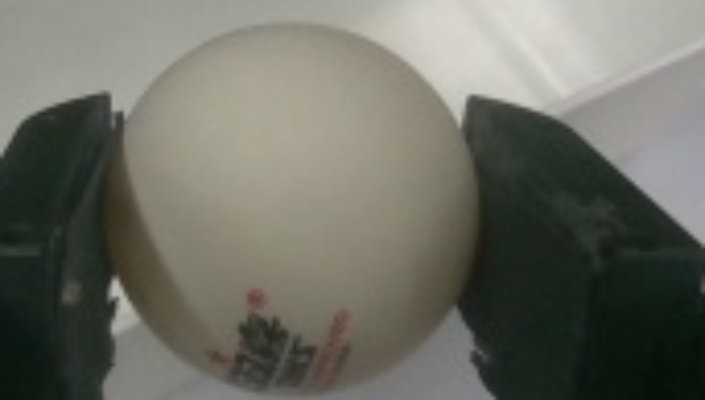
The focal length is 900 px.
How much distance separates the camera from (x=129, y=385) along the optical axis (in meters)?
0.229

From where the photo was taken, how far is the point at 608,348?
3.06 inches

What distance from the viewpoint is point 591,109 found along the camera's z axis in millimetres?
225

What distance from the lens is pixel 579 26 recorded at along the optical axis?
32.4 centimetres

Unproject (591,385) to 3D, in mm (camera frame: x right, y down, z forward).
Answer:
(19, 15, 79)

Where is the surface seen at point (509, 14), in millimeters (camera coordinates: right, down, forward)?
(56, -68, 336)

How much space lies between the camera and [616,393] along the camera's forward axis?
0.261 ft

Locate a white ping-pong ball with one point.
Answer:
(286, 204)

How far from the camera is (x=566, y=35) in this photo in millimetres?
328

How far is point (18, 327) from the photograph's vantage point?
7.0 cm

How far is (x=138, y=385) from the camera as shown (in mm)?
234
